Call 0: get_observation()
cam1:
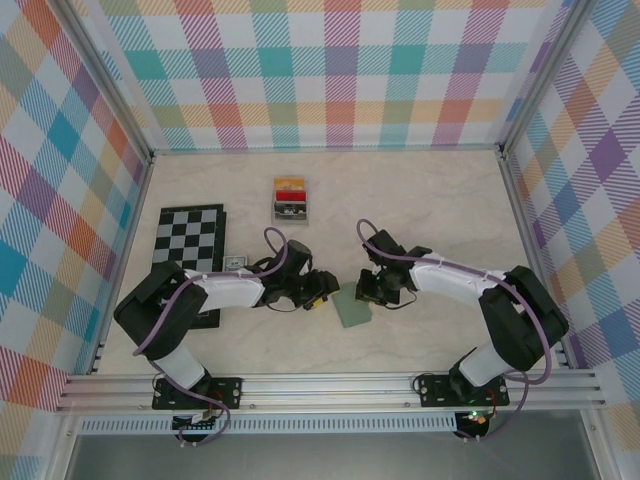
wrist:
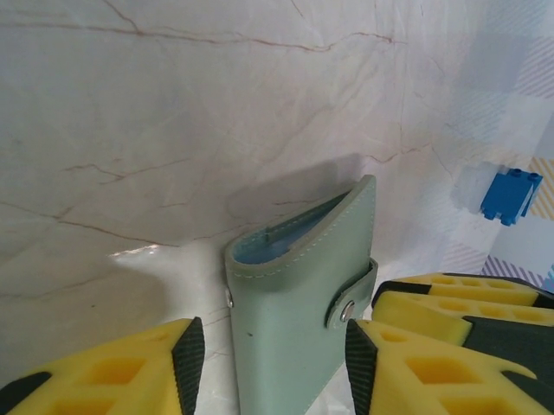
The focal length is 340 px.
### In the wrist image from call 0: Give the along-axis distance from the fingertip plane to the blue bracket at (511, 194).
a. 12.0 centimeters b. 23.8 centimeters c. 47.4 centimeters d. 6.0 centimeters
b

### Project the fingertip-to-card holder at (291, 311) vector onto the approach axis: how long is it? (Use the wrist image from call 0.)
1.8 centimeters

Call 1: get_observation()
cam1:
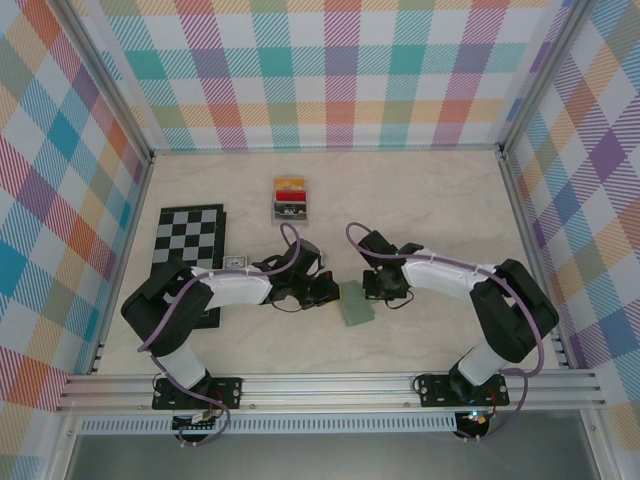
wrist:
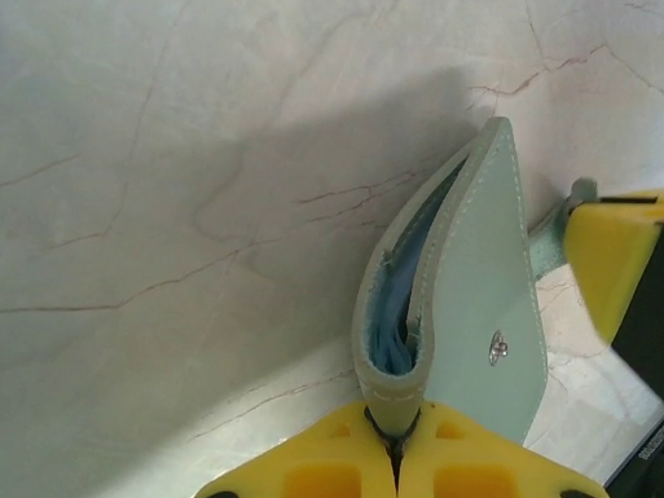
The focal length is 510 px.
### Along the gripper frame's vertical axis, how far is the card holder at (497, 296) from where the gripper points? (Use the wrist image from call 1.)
0.6 centimeters up

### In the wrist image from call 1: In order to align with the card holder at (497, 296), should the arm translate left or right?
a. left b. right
b

